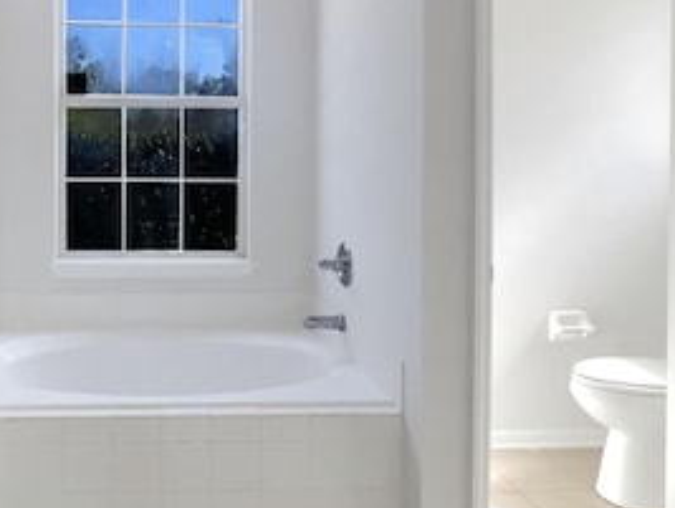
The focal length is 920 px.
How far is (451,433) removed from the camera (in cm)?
259

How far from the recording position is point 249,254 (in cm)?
402

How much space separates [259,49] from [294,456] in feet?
6.46

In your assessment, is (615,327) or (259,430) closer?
(259,430)

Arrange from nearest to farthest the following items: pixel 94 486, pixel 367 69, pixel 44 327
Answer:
1. pixel 94 486
2. pixel 367 69
3. pixel 44 327

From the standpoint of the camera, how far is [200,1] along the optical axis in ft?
13.3

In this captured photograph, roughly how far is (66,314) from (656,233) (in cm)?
252

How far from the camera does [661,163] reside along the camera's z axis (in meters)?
4.24

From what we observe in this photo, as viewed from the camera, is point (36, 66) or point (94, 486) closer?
point (94, 486)

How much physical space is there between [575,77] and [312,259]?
4.36ft

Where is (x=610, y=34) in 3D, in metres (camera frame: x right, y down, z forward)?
(1.10, -0.91, 4.17)

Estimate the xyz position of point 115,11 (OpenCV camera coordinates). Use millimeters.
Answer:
(-980, -1066, 3977)

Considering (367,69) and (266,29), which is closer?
(367,69)

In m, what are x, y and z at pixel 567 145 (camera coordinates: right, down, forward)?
(0.94, -0.45, 4.16)

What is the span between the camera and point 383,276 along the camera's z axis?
298 cm

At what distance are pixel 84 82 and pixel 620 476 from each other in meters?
2.64

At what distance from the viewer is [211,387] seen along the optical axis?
11.7ft

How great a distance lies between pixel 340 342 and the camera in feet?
11.8

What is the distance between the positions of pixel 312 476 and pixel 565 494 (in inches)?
48.7

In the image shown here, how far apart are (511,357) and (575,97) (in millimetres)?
1128

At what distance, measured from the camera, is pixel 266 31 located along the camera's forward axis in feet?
13.1

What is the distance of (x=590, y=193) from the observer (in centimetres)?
418

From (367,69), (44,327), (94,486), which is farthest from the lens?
(44,327)
